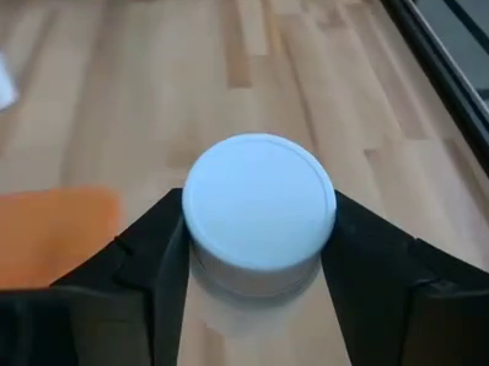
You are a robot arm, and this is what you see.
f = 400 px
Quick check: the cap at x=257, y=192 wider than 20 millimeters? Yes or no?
yes
